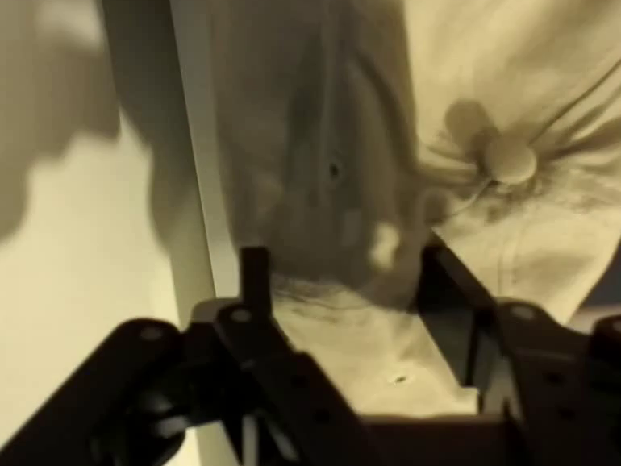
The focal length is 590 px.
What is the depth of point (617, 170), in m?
0.165
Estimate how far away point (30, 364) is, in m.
0.173
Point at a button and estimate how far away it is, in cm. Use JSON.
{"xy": [510, 158], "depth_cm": 16.3}
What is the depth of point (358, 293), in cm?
16.5
